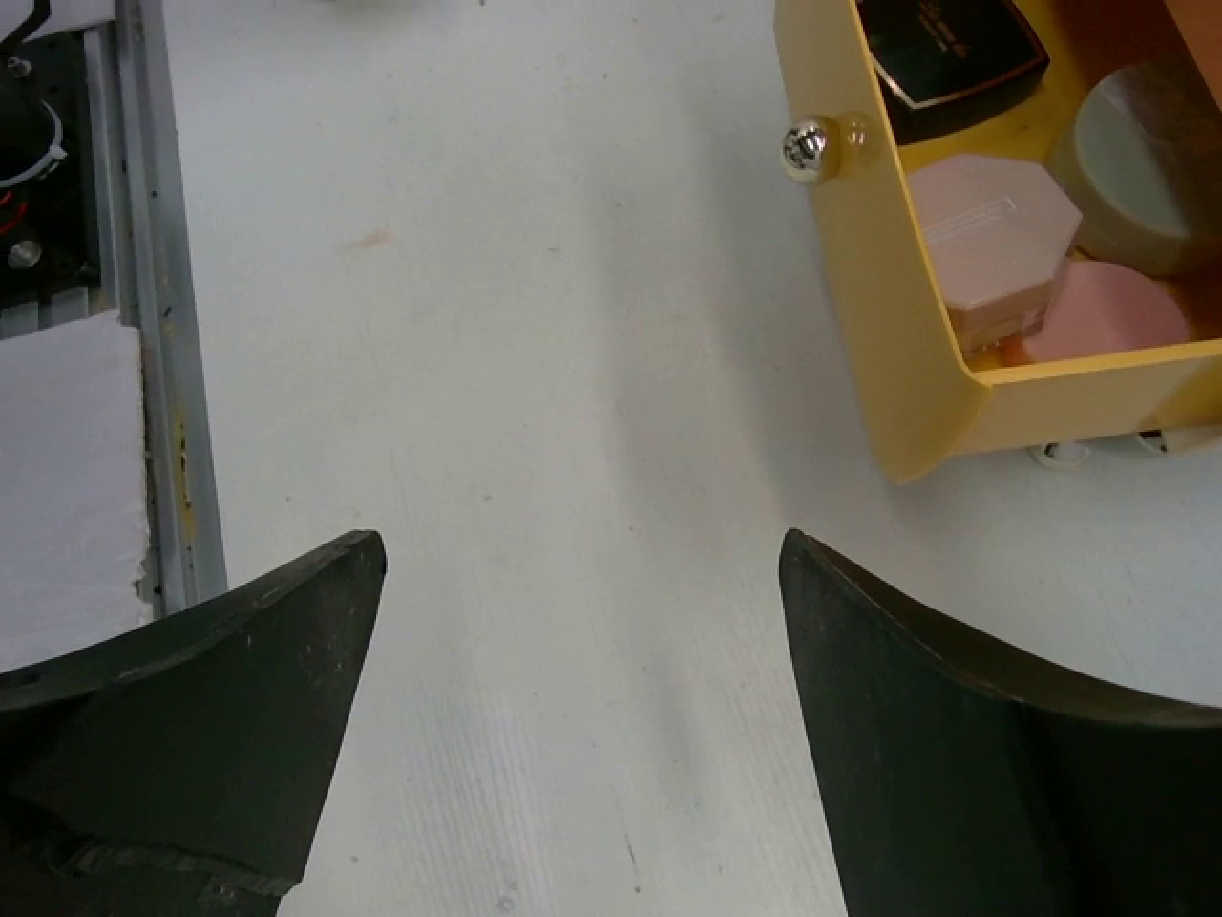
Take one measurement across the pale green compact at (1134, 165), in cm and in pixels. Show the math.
Real size ≈ 7.5 cm
Edges: (1134, 65), (1134, 270)
Apparent size = 270 − 65 = 205 px
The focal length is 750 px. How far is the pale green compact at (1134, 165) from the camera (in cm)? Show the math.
Depth = focal length × real size / apparent size = 750 × 7.5 / 205 = 27.4 cm
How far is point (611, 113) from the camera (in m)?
0.441
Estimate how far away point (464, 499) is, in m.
0.368
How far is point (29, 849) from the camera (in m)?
0.063
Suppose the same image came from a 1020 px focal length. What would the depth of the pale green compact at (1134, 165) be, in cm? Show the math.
Depth = focal length × real size / apparent size = 1020 × 7.5 / 205 = 37.3 cm
